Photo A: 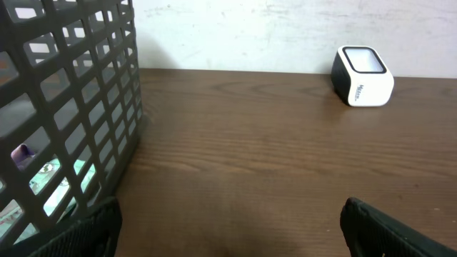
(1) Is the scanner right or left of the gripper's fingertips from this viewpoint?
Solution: right
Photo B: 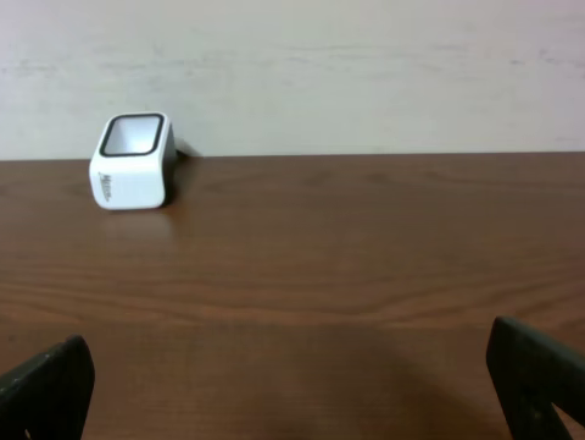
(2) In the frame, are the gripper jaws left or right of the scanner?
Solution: right
